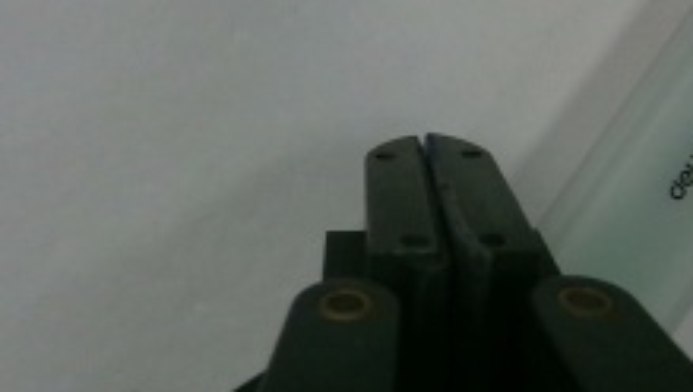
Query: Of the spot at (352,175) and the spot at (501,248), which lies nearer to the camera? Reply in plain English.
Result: The spot at (501,248), by the look of it.
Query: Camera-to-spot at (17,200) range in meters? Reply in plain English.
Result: About 0.119m.
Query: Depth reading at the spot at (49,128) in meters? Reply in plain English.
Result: I'd say 0.120m.
